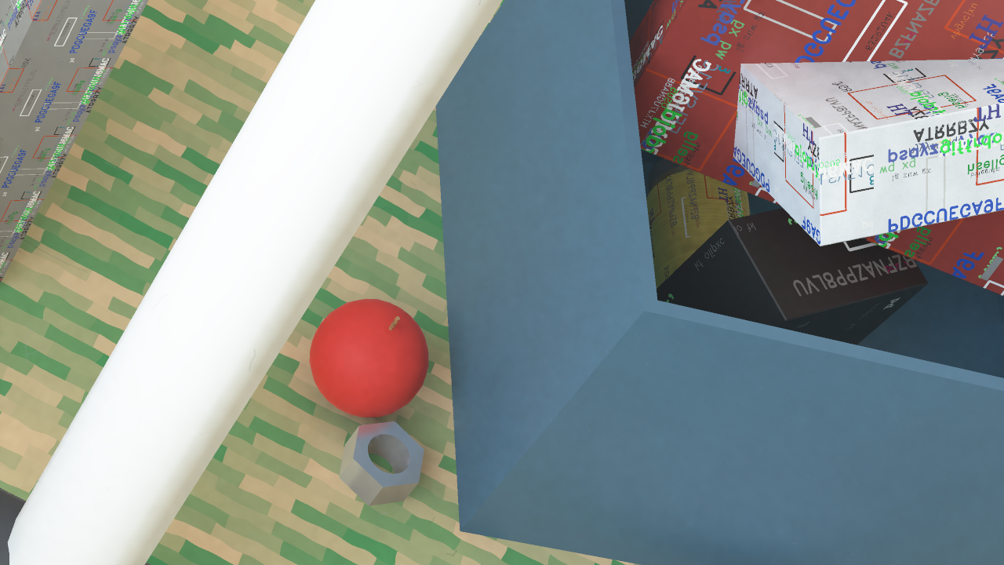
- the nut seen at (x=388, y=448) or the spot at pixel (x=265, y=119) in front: spot at pixel (x=265, y=119)
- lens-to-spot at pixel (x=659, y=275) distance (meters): 1.6
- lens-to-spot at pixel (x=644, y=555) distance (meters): 1.6
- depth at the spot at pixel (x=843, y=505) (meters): 1.5
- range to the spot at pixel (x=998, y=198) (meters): 1.4
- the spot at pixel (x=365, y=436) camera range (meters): 1.5
